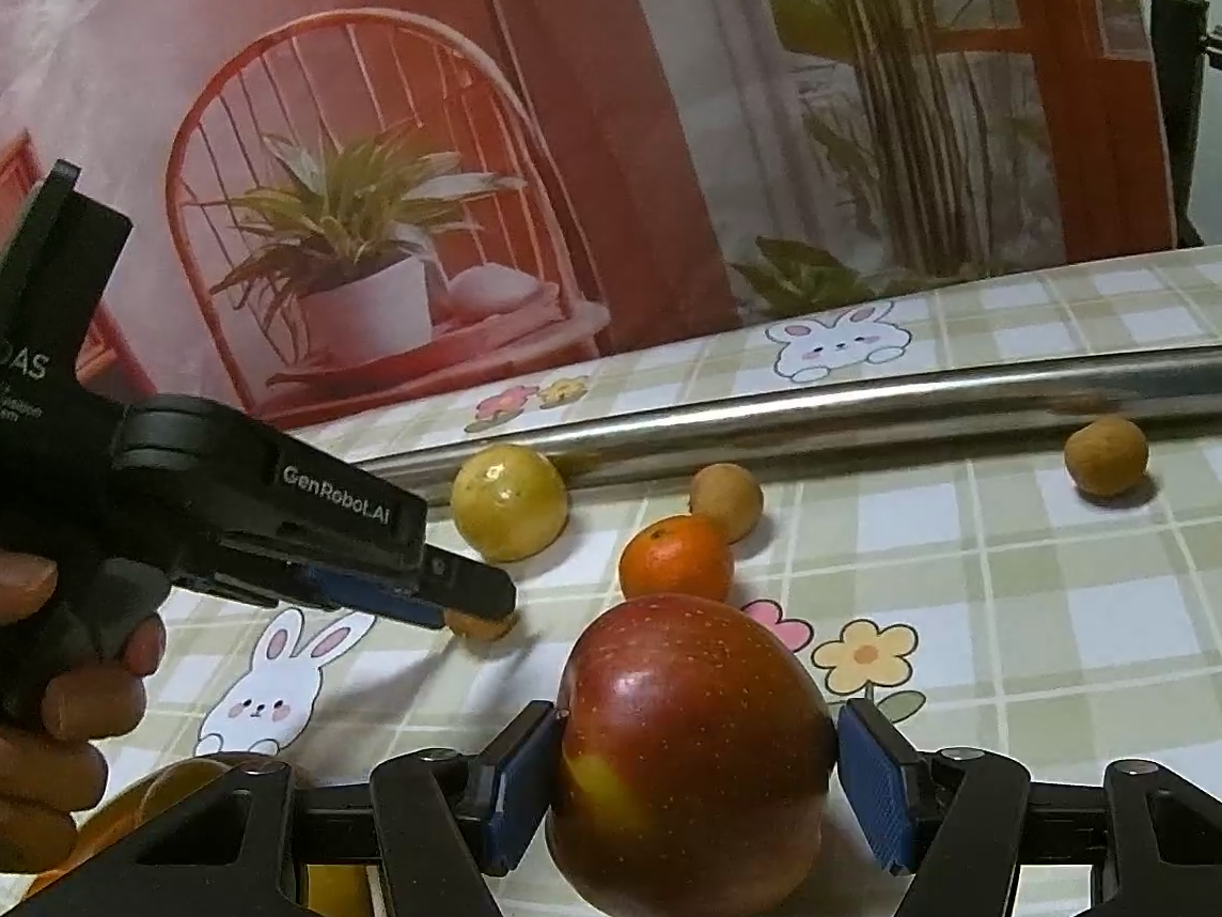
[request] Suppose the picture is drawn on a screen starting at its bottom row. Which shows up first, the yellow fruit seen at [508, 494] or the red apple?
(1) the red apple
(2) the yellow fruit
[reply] (1) the red apple
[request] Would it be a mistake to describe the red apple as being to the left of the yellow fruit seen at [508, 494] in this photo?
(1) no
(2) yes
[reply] (2) yes
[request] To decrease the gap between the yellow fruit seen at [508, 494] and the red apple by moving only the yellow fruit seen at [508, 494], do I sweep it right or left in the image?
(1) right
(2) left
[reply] (1) right
